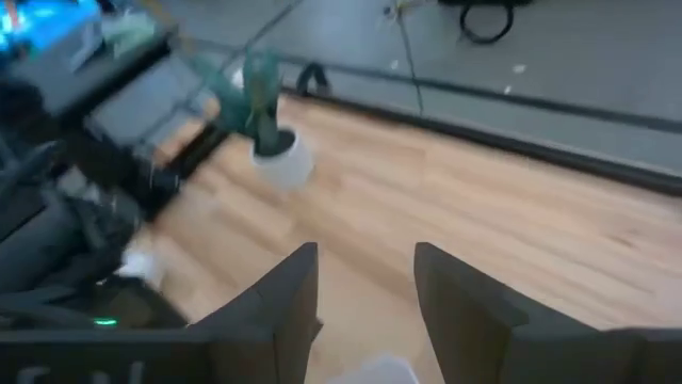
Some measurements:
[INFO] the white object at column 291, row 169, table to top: 0.07 m
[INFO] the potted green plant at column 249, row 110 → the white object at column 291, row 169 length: 0.13 m
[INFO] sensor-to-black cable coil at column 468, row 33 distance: 2.19 m
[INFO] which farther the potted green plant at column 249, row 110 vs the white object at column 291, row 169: the white object
